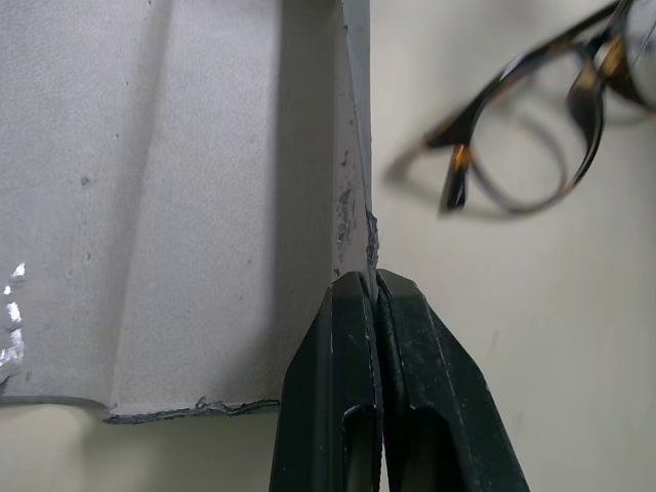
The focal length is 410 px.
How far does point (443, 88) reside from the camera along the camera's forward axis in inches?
5.75

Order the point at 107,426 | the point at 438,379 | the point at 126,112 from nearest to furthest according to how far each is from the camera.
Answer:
the point at 438,379 < the point at 107,426 < the point at 126,112

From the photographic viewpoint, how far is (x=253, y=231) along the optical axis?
120 mm

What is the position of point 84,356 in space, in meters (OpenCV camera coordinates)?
(-0.063, 0.028, 0.104)

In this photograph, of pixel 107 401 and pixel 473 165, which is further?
pixel 473 165

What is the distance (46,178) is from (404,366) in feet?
0.375

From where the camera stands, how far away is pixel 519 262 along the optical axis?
0.427 ft

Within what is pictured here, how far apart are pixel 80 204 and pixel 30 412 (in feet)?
0.185

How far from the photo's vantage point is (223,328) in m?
0.110

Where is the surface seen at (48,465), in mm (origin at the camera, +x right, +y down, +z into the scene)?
(-69, 54, 99)

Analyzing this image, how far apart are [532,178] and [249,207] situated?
97 mm

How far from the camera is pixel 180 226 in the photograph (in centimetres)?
11.8

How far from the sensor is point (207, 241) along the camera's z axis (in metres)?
0.117

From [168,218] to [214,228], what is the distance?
1.4 cm

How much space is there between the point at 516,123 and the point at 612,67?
0.166ft

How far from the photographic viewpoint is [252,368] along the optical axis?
10.7 cm

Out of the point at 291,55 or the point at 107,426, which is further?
the point at 291,55

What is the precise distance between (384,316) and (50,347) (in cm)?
8.8

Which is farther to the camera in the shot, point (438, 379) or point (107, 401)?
point (107, 401)

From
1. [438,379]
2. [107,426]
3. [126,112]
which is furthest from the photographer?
[126,112]

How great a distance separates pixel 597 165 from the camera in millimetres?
144

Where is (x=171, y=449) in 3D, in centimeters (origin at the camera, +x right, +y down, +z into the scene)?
(-3.9, 5.1, 10.1)

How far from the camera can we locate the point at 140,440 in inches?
3.97
